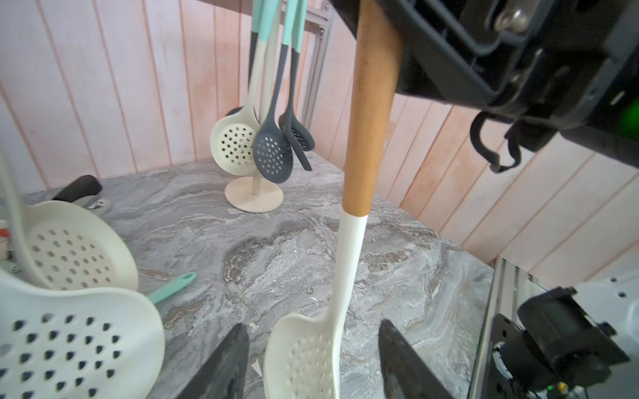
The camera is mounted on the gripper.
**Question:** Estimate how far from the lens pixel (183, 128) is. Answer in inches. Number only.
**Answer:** 22.2

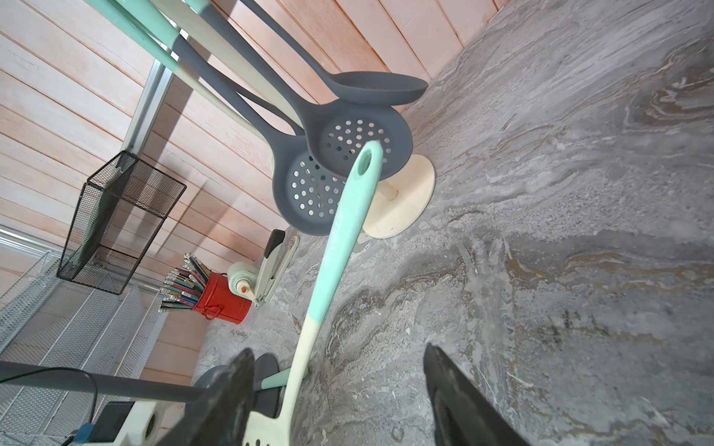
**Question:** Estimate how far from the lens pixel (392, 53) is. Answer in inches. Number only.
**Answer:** 18.3

